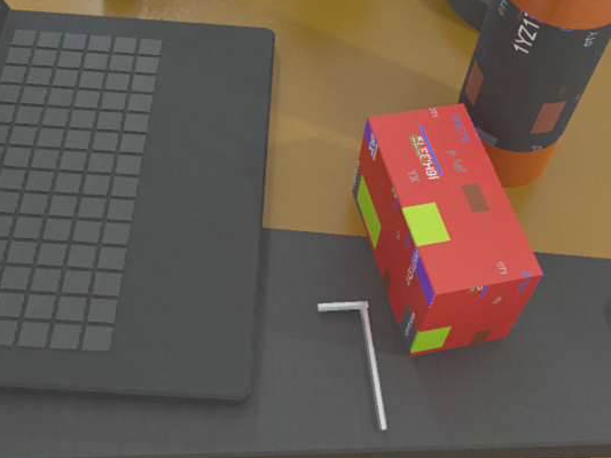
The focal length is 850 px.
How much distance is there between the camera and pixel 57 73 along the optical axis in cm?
62.5

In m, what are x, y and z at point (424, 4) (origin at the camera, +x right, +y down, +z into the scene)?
(0.099, -0.188, 0.717)

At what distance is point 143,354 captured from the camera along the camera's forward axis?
50.6cm

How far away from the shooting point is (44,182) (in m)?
0.569

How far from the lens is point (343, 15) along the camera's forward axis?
2.303 feet

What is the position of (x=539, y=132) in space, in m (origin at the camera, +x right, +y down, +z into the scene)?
(0.153, -0.063, 0.564)

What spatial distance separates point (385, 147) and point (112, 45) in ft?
0.813

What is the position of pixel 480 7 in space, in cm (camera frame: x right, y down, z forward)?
(13.9, -17.5, 68.2)

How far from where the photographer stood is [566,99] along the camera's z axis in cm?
54.2

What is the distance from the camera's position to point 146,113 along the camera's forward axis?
0.611m

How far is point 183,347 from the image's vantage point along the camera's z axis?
1.675 feet

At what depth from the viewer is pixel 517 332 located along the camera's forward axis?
54.8cm

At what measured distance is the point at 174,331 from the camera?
20.31 inches

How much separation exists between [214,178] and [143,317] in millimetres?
116
